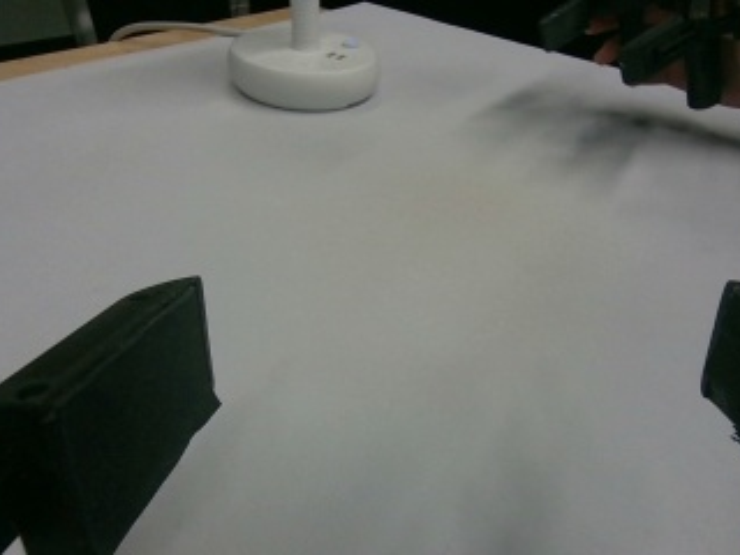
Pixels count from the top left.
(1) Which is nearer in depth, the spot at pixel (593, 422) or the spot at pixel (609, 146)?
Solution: spot at pixel (593, 422)
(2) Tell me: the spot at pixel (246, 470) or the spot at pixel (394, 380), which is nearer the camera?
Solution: spot at pixel (246, 470)
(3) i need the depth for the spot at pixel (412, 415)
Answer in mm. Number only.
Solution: 180
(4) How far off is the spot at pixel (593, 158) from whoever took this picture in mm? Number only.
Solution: 351
